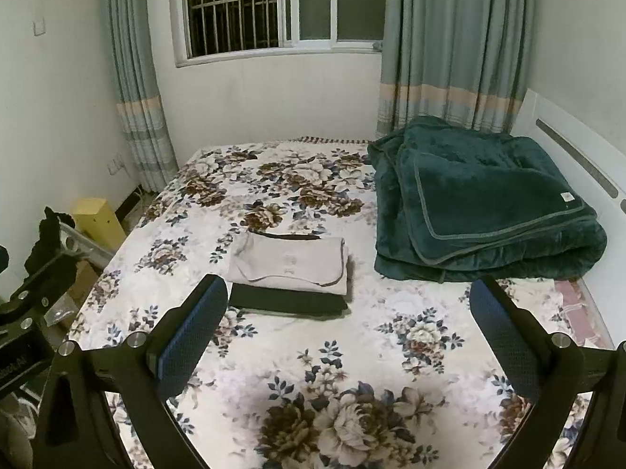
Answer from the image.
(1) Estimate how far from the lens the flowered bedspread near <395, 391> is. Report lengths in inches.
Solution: 23.1 inches
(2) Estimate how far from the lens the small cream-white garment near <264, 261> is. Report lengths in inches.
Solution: 32.1 inches
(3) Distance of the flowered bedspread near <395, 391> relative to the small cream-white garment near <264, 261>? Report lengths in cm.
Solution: 51.2 centimeters
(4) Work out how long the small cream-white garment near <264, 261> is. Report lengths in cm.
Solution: 34.4 centimeters
